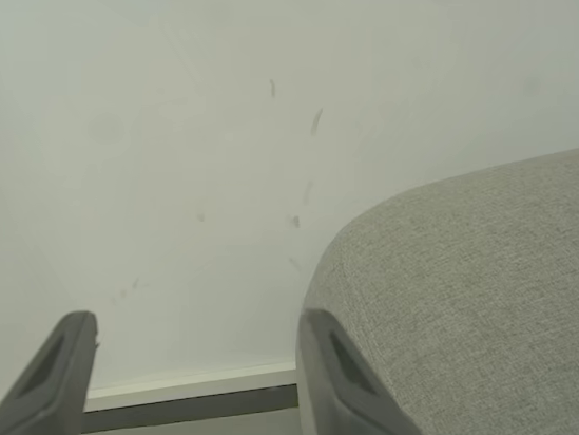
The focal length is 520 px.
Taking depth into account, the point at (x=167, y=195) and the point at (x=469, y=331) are 33.9 cm apart.
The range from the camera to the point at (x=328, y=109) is 47.4 cm.
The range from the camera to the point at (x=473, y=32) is 45.9 cm.
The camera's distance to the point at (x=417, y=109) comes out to 48.0 cm.
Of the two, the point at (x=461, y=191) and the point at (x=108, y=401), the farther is the point at (x=108, y=401).
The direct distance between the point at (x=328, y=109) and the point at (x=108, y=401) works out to 41.4 cm.
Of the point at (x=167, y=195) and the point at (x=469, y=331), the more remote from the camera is the point at (x=167, y=195).
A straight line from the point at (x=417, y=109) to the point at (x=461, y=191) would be 16.7 cm long.
